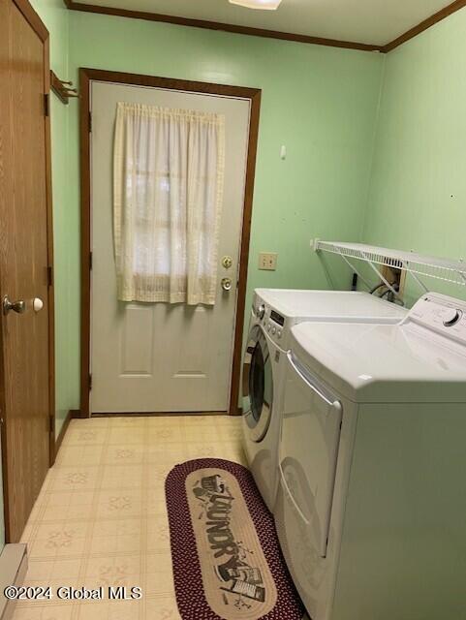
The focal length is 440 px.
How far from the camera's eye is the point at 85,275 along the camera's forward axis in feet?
8.74

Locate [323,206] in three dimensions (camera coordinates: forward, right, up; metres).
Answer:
(2.86, 0.58, 0.66)

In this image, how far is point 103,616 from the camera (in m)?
1.50

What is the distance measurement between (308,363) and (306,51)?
208cm

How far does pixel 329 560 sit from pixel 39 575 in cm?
107

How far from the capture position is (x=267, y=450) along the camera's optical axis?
1998mm

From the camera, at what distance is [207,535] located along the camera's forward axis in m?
1.90

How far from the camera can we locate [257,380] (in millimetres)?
2234

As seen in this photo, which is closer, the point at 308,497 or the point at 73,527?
the point at 308,497

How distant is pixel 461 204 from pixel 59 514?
2268 millimetres

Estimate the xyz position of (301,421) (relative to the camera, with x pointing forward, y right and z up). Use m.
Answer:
(1.52, 0.23, -0.38)

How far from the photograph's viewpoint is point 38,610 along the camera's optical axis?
1.50 meters

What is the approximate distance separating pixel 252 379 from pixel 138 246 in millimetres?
1060

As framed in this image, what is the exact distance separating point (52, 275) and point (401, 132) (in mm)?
2035

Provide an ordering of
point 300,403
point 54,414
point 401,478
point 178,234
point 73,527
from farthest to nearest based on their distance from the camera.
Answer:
point 178,234, point 54,414, point 73,527, point 300,403, point 401,478

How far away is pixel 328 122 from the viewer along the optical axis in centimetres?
276

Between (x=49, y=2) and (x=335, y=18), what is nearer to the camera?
(x=49, y=2)

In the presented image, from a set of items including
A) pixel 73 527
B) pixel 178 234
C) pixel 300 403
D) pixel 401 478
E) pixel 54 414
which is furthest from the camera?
pixel 178 234

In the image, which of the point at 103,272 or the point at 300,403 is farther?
the point at 103,272

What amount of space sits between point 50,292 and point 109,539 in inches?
44.3

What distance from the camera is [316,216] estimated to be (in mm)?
2865

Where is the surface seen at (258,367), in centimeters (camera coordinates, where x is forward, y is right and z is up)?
(222, 13, -29)

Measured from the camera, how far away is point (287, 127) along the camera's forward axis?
2.72 m
